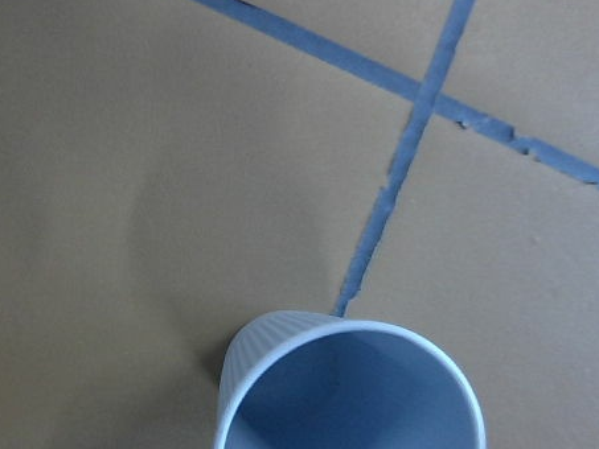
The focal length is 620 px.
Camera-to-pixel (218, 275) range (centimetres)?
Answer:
27.3
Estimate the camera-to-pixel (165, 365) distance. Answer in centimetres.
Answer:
26.9
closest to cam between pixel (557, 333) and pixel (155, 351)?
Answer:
pixel (155, 351)
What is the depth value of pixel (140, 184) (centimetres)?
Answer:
26.5
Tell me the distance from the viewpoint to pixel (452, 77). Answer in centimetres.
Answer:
29.7
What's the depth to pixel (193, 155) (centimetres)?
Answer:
27.0
